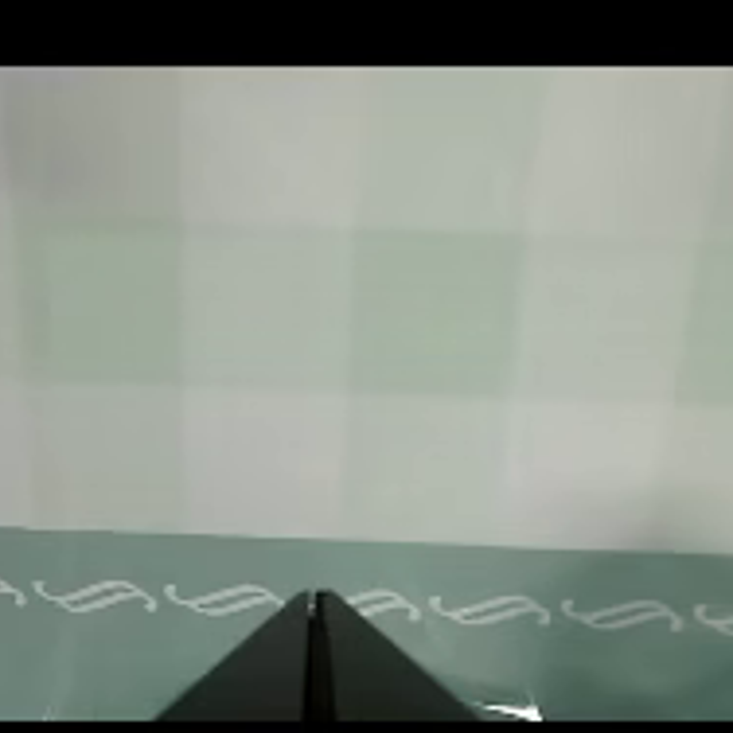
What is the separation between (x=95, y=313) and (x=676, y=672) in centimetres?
19.3

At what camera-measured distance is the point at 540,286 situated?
0.23m

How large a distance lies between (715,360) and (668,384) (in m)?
0.01

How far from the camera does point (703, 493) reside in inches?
9.78

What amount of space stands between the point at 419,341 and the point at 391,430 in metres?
0.03

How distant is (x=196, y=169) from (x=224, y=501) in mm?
87

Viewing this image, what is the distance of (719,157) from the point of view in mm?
225

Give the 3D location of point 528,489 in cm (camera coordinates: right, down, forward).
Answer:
(4.4, 3.4, 24.5)

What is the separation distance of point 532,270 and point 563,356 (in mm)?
24

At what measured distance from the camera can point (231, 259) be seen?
0.22 metres

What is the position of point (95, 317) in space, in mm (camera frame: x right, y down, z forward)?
(-69, -12, 225)

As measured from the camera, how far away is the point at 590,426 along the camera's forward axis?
0.24m

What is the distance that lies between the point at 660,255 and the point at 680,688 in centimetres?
12.8

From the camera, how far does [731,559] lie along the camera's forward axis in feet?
0.83

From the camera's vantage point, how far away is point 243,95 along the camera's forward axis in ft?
0.70

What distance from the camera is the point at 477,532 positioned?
247mm

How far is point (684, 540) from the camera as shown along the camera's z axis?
0.825ft

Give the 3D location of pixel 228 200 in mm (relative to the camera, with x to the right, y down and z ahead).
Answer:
(-34, -40, 220)
